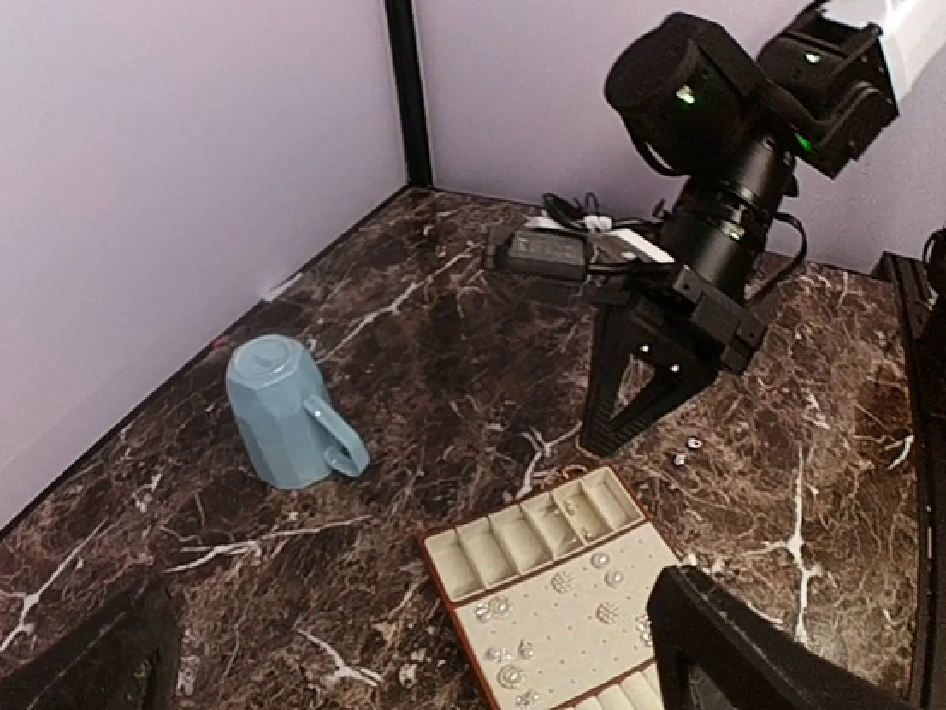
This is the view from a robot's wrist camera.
The cream slotted tray at (544, 580): how far in front of the fingers, along the direction the hand points, in meters? Use a full sentence.
To be level with the cream slotted tray at (544, 580), the gripper must still advance 0.179 m.
Compute the lateral displacement of the cream slotted tray at (544, 580) from the center of the fingertips. In meters, please. Use a full sentence.
The lateral move that lines the hand up with the cream slotted tray at (544, 580) is 0.088 m to the right.
